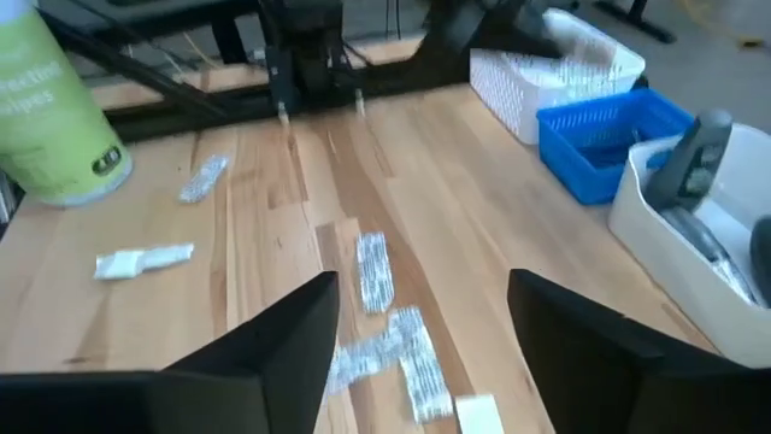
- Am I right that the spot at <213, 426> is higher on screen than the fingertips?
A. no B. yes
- A. no
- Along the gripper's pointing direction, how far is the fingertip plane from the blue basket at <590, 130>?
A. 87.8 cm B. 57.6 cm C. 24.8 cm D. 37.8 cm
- D. 37.8 cm
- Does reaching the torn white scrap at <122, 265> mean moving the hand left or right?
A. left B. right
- A. left
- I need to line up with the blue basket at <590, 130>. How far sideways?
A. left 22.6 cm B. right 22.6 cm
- B. right 22.6 cm
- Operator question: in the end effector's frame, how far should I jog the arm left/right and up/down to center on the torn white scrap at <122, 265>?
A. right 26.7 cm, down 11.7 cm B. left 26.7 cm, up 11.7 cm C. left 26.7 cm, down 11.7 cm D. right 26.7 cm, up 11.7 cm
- C. left 26.7 cm, down 11.7 cm
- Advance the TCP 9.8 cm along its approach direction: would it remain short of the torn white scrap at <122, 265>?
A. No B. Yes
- B. Yes
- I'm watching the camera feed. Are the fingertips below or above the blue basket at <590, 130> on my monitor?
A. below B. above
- A. below
